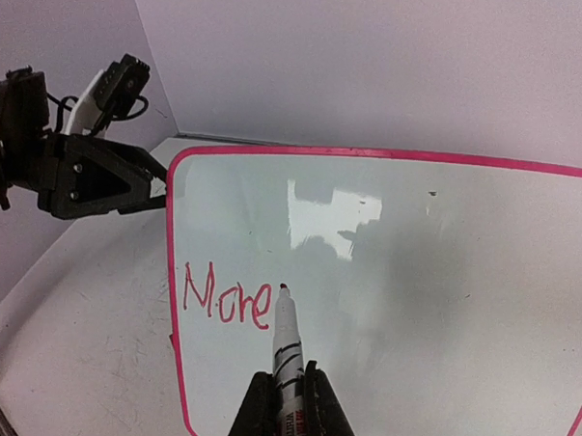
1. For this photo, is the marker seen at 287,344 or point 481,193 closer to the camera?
marker seen at 287,344
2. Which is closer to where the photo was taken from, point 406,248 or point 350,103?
point 406,248
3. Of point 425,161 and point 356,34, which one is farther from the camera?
point 356,34
